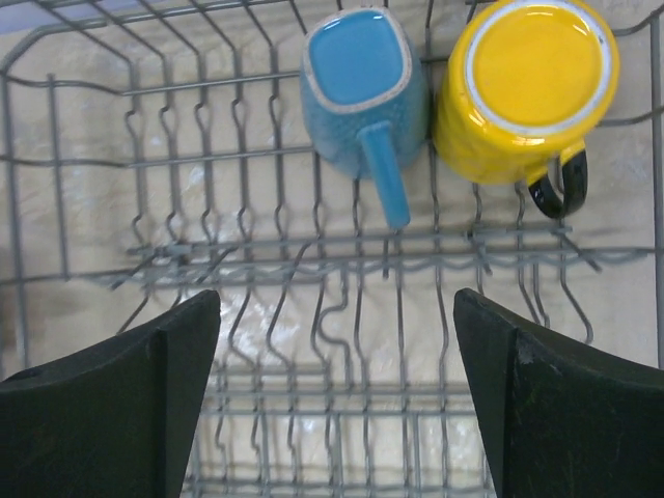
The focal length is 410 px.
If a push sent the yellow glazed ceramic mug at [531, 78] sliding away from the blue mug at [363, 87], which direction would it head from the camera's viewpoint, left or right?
Right.
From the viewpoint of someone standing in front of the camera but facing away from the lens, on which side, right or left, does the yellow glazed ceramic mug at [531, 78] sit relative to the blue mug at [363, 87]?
Right.
